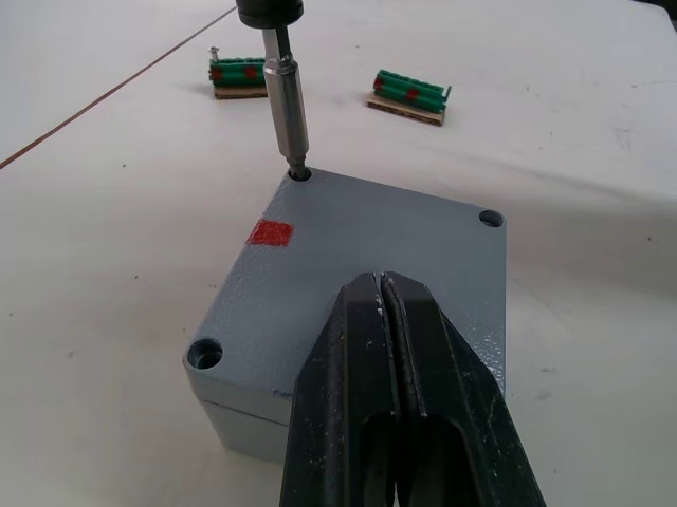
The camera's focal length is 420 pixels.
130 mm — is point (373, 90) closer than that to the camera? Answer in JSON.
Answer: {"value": false}
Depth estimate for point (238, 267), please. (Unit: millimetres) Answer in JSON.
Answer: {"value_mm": 111}
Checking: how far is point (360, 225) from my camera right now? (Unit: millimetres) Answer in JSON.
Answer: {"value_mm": 121}
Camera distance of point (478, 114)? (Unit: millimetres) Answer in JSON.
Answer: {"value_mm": 281}
